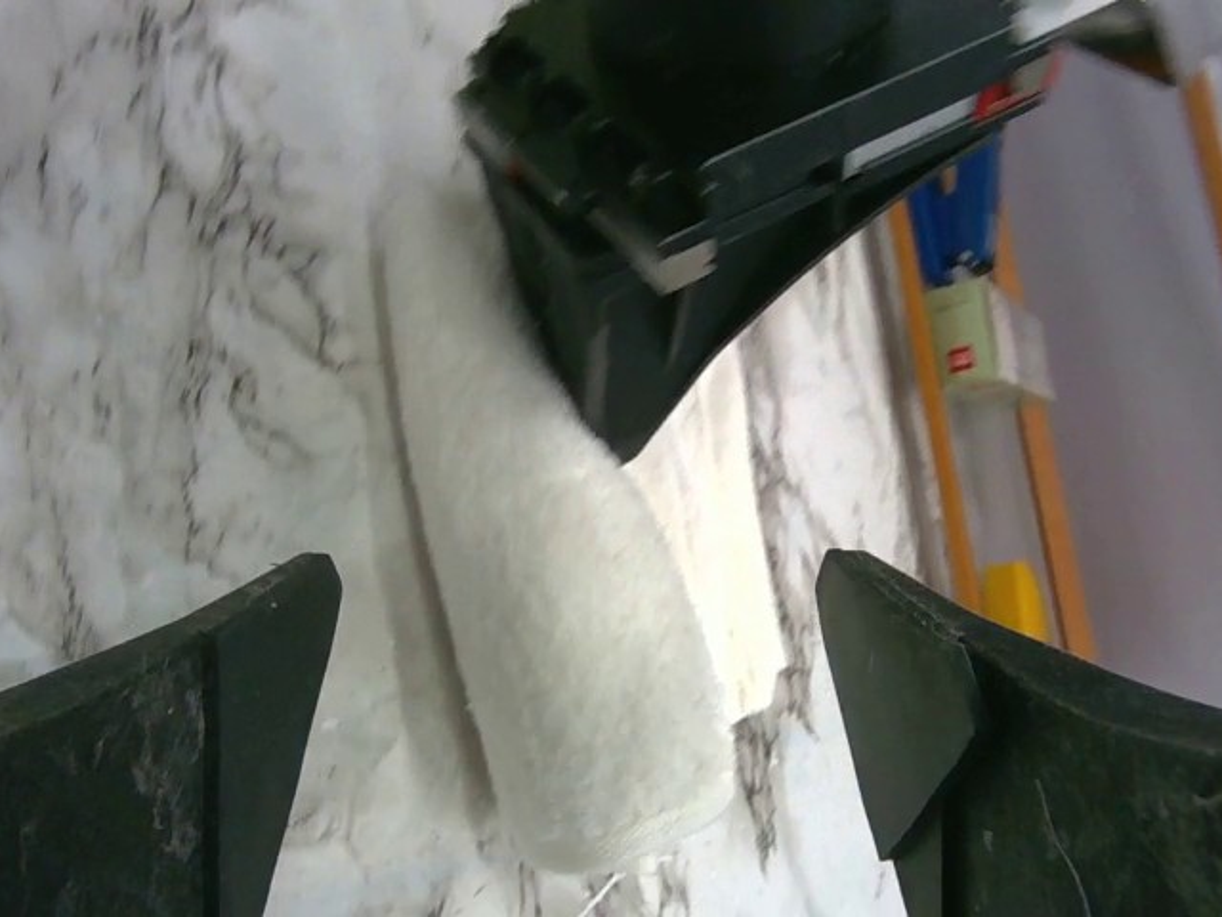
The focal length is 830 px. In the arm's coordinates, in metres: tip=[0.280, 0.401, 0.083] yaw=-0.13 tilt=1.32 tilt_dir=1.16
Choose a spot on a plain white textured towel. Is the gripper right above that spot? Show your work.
Plain white textured towel: pixel (573, 621)
Spot straight below the gripper: (369, 606)
Error right in the image: about 0.021 m
Error up in the image: about -0.006 m
Image right, in the arm's axes = (cos(yaw), sin(yaw)) = (cos(-0.13), sin(-0.13)) = (0.992, -0.130)
Image up, in the arm's axes = (-sin(yaw), cos(yaw)) = (0.130, 0.992)
Move = error right * image right + error up * image up = 0.021 * (0.992, -0.130) + (-0.006) * (0.130, 0.992) = (0.020, -0.009) m
Goal = tip + move = (0.280, 0.401) + (0.020, -0.009) = (0.300, 0.392) m
Length of the move = sqrt(0.020^2 + (-0.009)^2) = 0.022 m
Lined up (within 0.02 m)? 0.022 >= 0.02, so no
